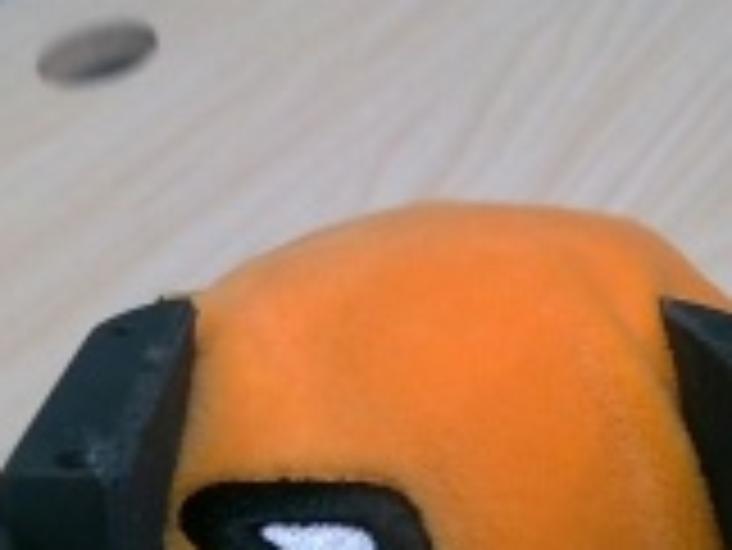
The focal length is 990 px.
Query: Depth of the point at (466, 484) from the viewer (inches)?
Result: I'd say 3.4 in.
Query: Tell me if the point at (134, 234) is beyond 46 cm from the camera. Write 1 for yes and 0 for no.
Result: 0
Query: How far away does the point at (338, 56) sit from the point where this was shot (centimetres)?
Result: It's 37.5 cm away.
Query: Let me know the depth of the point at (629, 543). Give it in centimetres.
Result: Close to 8.6 cm.
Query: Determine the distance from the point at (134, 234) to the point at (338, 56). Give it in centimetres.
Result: About 11.4 cm, straight-line.
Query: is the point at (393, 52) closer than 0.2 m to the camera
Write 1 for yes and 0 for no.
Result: 0
